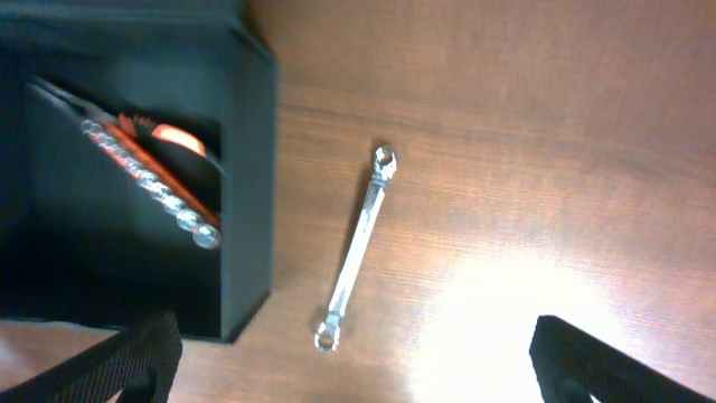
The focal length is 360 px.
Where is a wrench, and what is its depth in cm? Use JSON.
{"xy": [327, 336], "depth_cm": 29.6}
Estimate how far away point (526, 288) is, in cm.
27.9
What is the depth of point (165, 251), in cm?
29.1
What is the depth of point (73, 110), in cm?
27.2
